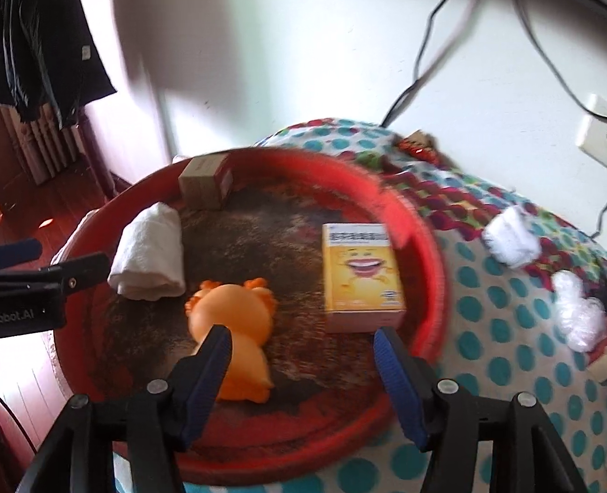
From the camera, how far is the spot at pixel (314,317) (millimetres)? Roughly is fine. about 209 mm
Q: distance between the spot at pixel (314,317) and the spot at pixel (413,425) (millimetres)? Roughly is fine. about 144 mm
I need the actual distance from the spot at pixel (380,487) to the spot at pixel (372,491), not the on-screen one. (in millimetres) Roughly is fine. about 6 mm
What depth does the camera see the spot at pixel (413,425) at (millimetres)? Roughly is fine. about 66 mm
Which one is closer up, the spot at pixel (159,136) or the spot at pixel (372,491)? the spot at pixel (372,491)
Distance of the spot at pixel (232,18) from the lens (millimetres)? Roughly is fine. about 429 mm
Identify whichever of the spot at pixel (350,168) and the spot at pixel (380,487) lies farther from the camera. the spot at pixel (350,168)
